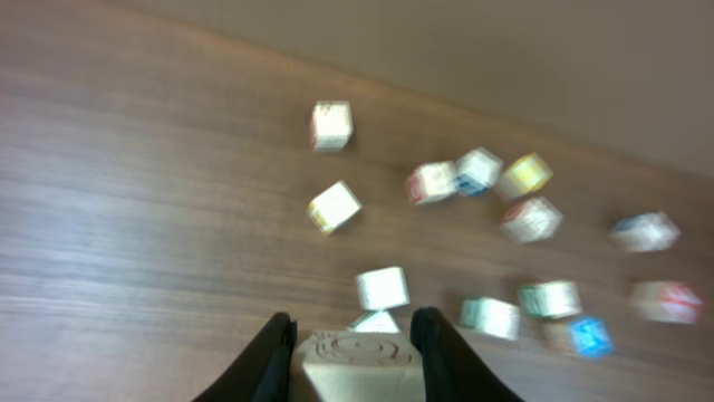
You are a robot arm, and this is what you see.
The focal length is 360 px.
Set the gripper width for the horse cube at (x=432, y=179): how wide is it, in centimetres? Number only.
4.6
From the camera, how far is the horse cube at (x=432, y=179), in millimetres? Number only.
338
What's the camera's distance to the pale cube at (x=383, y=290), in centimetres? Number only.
29.6
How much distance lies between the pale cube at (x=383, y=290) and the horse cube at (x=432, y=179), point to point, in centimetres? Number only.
11.3
